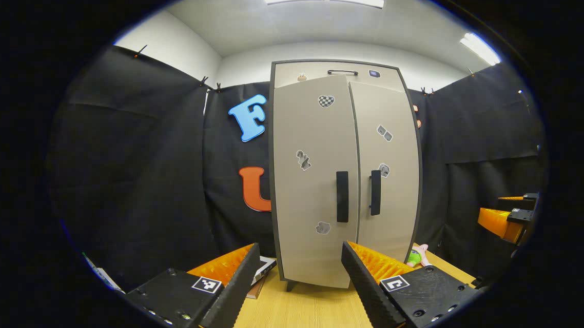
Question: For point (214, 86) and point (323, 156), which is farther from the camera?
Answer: point (214, 86)

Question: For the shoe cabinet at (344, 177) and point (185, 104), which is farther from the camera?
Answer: point (185, 104)

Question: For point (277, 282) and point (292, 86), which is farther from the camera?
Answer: point (277, 282)

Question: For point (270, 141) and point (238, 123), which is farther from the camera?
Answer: point (238, 123)

